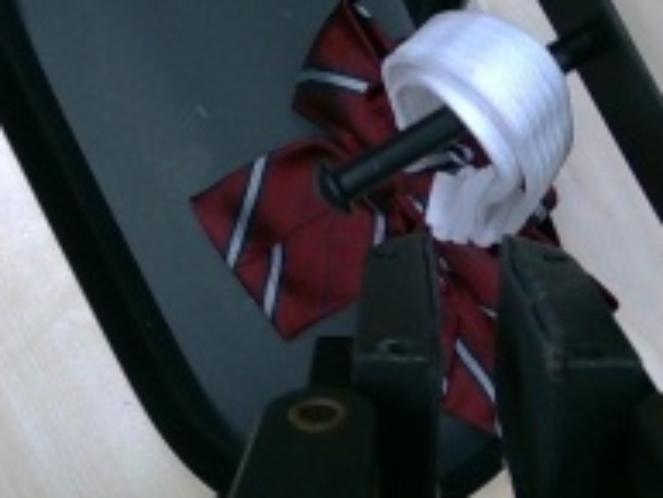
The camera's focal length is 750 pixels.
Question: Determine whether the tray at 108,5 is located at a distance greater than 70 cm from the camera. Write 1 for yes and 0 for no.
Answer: 0

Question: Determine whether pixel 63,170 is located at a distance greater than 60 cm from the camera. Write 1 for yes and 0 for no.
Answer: 0

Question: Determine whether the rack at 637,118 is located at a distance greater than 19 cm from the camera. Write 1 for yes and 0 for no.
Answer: 0

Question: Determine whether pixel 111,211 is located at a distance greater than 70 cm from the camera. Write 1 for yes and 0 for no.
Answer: 0

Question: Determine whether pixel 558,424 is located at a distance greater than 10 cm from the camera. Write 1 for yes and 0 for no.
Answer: 0

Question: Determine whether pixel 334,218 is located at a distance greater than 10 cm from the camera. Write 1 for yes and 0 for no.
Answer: 1

